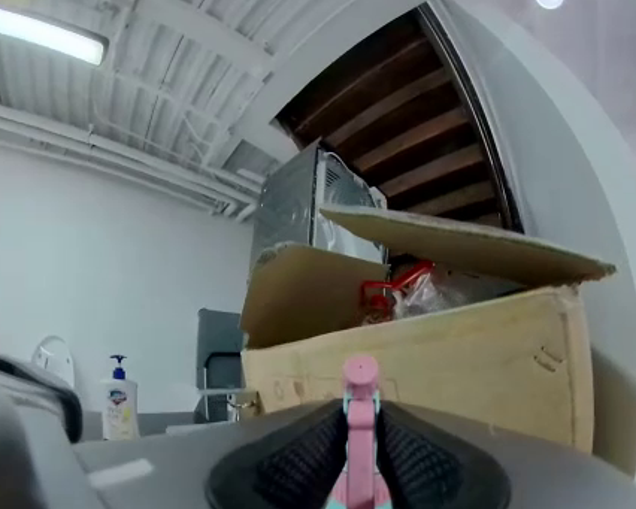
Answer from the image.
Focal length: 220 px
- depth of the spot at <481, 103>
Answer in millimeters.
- Somewhere near 1286 millimeters.
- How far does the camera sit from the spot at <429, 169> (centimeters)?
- That's 150.4 centimeters.
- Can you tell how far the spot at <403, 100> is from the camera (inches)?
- About 50.5 inches.
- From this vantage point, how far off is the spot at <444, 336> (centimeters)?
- Close to 13.7 centimeters.
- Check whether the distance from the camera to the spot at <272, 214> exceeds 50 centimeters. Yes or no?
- yes
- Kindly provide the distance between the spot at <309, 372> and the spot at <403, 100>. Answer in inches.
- roughly 64.3 inches
